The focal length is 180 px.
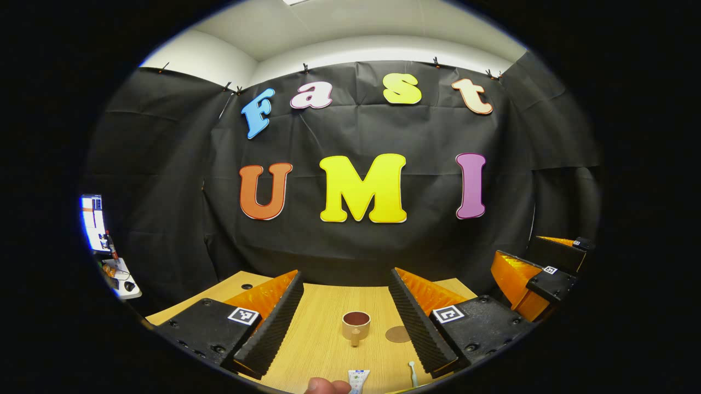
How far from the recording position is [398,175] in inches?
22.86

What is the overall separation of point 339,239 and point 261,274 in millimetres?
381

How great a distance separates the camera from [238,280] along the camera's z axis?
1.644 feet

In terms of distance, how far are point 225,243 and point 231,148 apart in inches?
19.35

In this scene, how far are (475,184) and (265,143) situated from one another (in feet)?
2.873

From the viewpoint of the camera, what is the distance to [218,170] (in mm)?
617

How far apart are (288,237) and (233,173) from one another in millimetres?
403

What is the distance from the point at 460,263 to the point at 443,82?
1.002 meters

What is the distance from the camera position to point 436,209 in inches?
22.08

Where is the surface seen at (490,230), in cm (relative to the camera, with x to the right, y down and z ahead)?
(59.0, 15.3, 54.3)

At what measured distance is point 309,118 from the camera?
0.629 metres

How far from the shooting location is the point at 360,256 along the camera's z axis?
1.878ft

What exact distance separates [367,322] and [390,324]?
0.392 feet

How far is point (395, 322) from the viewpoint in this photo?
0.358 meters

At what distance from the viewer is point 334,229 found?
0.583 m

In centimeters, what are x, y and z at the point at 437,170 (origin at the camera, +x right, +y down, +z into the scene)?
(31.6, -11.7, 56.8)

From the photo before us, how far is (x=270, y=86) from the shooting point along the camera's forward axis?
67.4 centimetres

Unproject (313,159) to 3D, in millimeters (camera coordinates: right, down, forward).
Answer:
(-135, -164, 611)
